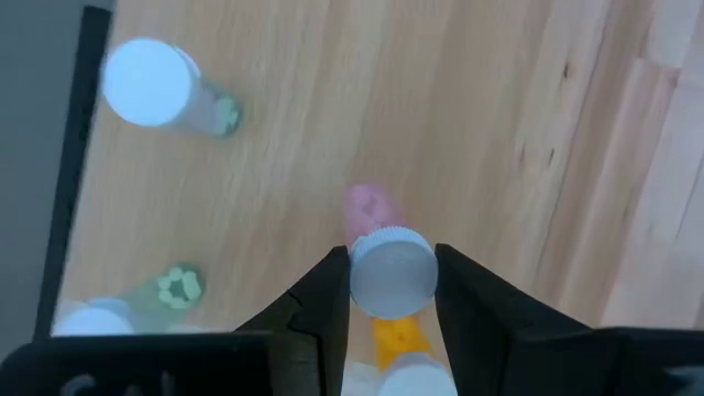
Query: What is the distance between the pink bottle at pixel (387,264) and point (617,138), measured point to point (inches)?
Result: 13.0 in
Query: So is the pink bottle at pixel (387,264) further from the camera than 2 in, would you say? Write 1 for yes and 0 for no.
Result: 1
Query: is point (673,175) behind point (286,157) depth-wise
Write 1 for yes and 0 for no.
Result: 1
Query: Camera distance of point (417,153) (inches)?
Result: 6.6 in
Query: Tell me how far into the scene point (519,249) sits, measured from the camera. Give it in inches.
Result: 12.7 in
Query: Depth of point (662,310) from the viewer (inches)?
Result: 13.1 in
